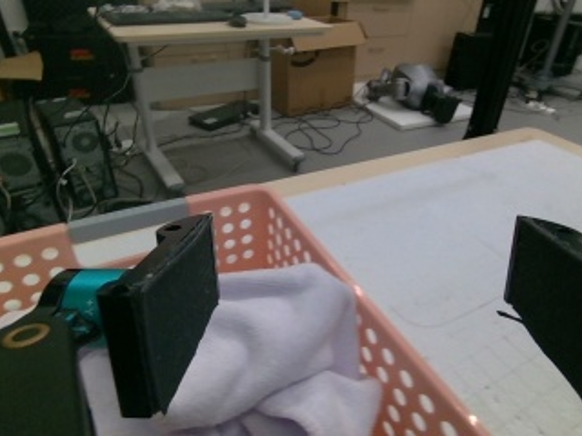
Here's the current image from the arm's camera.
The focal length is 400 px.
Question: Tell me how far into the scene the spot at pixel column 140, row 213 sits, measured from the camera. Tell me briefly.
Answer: Approximately 30.4 centimetres.

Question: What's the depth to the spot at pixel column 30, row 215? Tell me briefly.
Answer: Roughly 148.2 centimetres from the viewpoint.

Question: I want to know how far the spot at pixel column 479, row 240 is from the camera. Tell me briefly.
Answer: Estimated at 40.5 centimetres.

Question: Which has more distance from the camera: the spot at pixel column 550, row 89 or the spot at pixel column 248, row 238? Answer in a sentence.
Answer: The spot at pixel column 550, row 89 is the more distant one.

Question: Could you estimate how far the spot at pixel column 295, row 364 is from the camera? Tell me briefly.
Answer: 18.6 centimetres.

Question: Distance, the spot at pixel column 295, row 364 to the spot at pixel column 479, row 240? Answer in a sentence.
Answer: I get 29.9 centimetres.

